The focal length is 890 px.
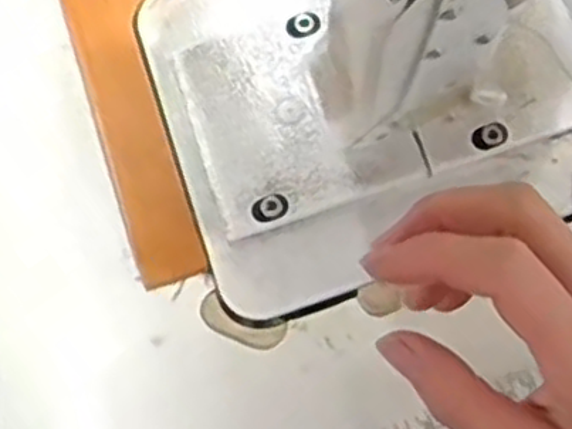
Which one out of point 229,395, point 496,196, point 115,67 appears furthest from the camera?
point 115,67

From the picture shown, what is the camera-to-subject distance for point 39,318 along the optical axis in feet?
1.417

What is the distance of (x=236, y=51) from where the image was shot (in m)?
0.446

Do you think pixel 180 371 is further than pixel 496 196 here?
Yes

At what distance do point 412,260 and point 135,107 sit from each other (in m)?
0.241

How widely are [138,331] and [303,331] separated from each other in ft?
0.251

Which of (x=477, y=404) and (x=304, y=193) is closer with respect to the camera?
(x=477, y=404)

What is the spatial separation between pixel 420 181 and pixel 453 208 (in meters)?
0.172

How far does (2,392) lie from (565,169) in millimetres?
285

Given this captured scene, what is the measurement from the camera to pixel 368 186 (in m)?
0.427

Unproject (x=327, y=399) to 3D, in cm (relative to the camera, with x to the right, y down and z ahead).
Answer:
(1.9, 8.4, 41.0)

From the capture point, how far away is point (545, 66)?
441 millimetres

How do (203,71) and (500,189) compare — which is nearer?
(500,189)

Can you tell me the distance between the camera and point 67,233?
44.9 cm

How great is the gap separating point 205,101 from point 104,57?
0.204ft

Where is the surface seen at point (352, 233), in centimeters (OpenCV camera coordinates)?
(3.3, 0.9, 43.2)

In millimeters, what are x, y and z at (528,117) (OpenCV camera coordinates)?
(121, -49, 435)

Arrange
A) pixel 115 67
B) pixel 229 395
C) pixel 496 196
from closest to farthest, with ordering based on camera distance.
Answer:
pixel 496 196 → pixel 229 395 → pixel 115 67

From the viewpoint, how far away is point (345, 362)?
415mm

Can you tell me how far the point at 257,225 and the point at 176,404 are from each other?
8.8cm

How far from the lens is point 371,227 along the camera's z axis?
43.2 cm

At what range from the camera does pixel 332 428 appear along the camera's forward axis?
1.330 feet

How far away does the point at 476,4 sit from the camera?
0.972ft
